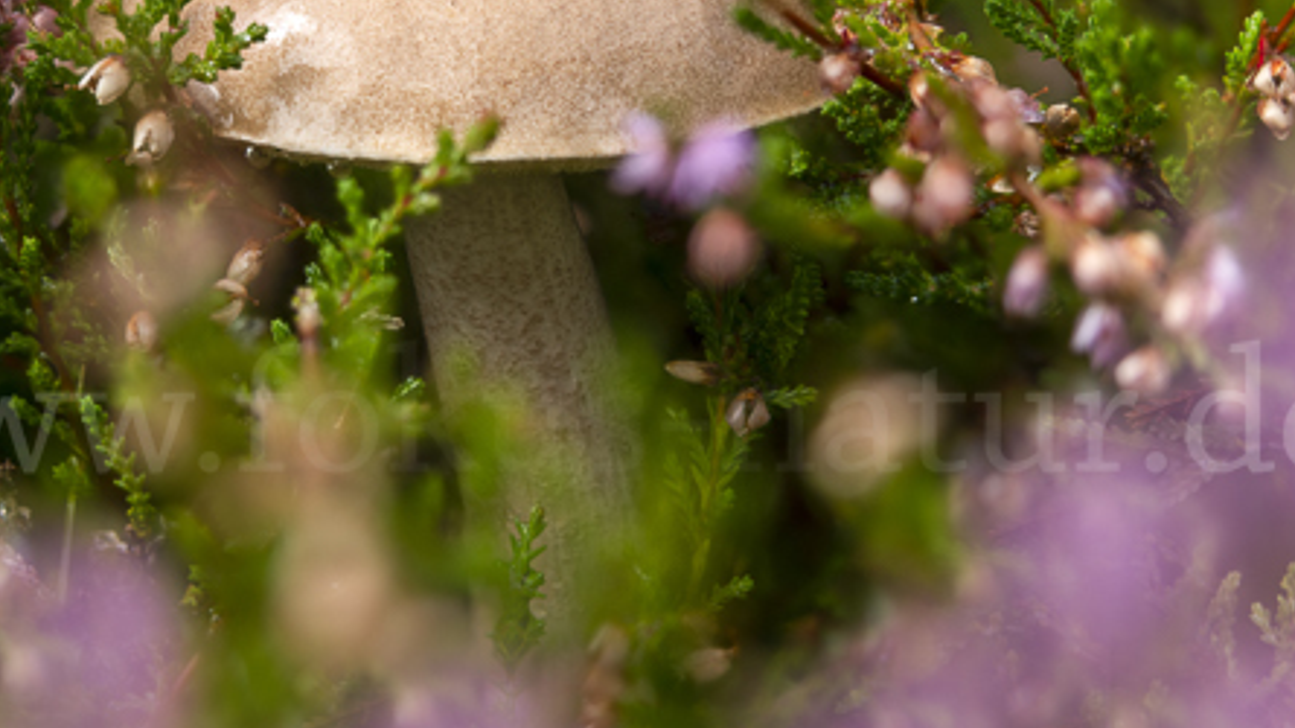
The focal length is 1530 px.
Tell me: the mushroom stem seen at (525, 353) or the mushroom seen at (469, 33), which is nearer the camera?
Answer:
The mushroom.
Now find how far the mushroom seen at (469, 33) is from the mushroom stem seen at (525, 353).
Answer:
About 4 cm.
